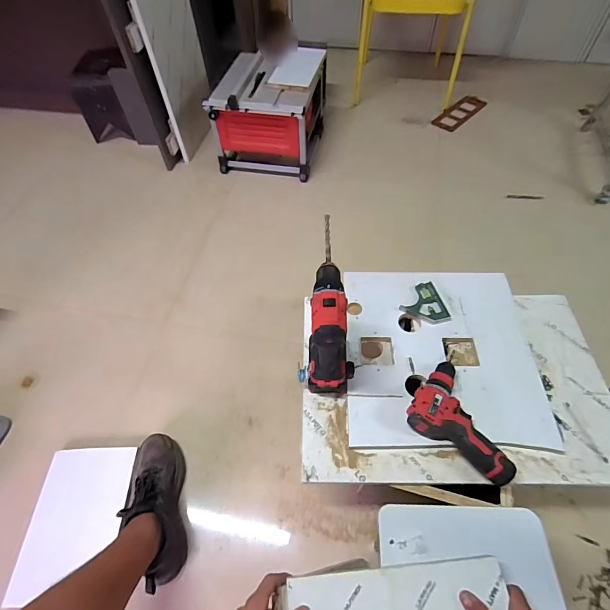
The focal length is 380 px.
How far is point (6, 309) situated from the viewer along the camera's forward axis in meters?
1.155

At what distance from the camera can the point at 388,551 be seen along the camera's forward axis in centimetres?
58.0

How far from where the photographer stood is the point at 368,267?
1.295 meters

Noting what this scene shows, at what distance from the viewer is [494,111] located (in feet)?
5.350

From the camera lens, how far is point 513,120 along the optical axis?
1573 millimetres

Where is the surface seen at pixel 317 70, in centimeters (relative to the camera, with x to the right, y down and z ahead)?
(4.4, -82.9, 132.6)

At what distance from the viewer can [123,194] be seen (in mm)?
1580

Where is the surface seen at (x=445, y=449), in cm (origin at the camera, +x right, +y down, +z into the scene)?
(25.5, 26.2, 68.2)

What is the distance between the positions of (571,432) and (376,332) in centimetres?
39.7

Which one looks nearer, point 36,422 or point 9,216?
point 36,422

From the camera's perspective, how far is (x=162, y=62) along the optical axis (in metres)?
1.255

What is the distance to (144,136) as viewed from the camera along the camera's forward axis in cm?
158.0

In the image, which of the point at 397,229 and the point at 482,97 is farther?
the point at 482,97

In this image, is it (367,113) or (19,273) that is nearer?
(19,273)

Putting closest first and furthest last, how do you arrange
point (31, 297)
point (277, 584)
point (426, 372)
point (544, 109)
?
point (277, 584)
point (426, 372)
point (31, 297)
point (544, 109)

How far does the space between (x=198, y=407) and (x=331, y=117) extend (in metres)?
1.371

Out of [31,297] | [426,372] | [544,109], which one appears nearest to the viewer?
[426,372]

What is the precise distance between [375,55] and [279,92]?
82.4cm

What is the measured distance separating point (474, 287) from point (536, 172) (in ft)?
2.832

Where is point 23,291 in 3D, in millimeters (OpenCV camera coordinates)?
(-897, -43, 1198)

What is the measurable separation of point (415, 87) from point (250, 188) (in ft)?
3.371

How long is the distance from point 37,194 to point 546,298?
1.865m

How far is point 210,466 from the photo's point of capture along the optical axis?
88.2 centimetres
